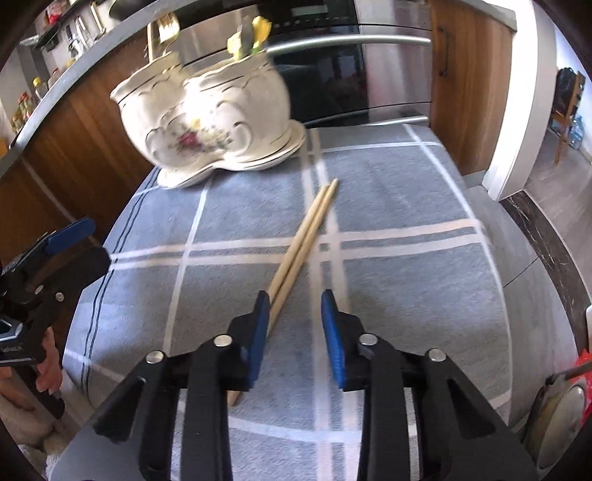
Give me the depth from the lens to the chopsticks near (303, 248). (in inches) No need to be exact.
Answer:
Around 6 inches.
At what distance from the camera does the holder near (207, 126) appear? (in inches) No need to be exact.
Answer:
It's about 7 inches away.
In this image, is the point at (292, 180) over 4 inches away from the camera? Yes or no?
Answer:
yes
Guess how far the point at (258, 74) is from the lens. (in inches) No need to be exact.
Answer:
It's roughly 6 inches from the lens.
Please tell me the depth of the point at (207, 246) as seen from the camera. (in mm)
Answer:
Roughly 186 millimetres.
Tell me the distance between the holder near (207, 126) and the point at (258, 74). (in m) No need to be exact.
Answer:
The distance is about 0.06 metres.
